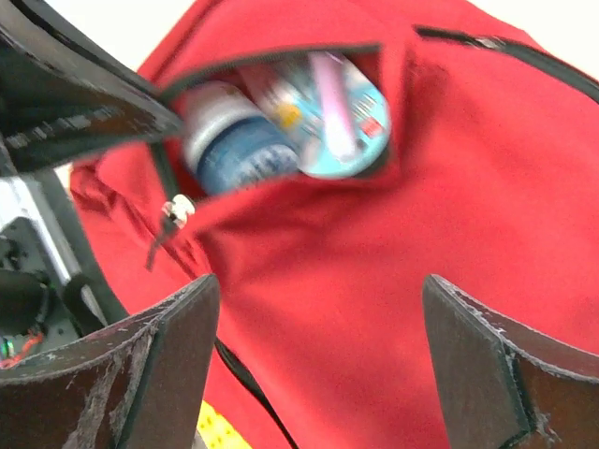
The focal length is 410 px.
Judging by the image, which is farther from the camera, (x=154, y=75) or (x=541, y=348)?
(x=154, y=75)

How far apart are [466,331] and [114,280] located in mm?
319

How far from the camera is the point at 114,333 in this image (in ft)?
0.309

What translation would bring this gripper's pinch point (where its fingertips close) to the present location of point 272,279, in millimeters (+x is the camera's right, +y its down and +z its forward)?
(-24, 12, 99)

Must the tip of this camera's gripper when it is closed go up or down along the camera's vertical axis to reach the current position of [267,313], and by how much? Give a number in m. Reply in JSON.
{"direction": "down", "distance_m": 0.031}

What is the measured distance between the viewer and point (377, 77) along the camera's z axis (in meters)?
0.267

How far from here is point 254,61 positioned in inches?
8.62

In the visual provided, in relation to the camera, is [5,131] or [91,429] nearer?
[91,429]

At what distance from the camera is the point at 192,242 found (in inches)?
9.22

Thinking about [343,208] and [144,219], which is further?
[144,219]

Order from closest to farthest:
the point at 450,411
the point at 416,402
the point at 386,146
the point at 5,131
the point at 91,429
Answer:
the point at 91,429, the point at 450,411, the point at 5,131, the point at 416,402, the point at 386,146

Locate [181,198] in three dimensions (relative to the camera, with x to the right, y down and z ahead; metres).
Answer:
(-0.068, -0.015, 0.239)

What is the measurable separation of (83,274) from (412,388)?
357 millimetres

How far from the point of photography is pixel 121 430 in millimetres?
79

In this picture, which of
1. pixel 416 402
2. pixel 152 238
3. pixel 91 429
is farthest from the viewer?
pixel 152 238

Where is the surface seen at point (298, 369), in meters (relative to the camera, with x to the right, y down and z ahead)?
(0.000, 0.082, 0.229)

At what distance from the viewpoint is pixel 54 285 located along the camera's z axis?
427 mm

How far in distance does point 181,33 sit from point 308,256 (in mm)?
230

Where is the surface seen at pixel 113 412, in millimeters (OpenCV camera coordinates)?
(-34, 35, 77)

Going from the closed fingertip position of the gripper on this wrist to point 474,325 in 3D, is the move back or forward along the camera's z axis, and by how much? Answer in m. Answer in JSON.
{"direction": "back", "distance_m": 0.054}

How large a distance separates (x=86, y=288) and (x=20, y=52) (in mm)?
327

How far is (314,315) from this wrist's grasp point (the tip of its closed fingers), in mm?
98

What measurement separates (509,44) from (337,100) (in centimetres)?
11.6

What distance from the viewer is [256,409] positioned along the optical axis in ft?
0.823

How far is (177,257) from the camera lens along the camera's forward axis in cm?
24.9

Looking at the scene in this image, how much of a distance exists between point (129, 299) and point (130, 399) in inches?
10.96

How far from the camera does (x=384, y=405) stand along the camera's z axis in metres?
0.216
